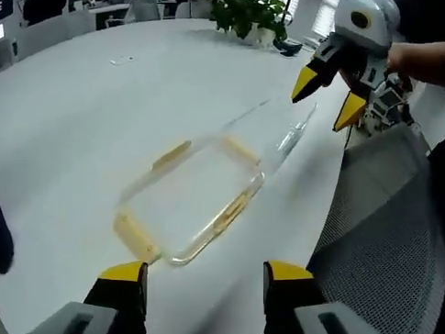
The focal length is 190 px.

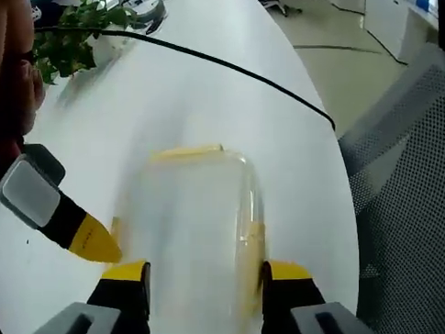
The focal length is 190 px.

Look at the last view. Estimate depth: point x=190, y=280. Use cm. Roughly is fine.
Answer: Approximately 17 cm.
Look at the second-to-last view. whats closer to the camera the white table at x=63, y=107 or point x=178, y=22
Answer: The white table at x=63, y=107.
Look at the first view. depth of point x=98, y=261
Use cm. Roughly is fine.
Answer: Approximately 15 cm.
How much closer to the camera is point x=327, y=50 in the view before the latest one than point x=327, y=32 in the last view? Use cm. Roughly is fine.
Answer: 145 cm.
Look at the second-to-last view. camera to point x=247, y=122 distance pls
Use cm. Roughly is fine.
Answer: Approximately 34 cm.
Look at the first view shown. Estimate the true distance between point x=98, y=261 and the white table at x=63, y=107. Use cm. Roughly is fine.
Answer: Approximately 31 cm.
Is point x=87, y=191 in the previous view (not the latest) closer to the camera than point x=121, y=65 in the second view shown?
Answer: Yes.
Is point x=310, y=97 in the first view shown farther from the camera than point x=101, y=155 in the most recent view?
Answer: Yes.
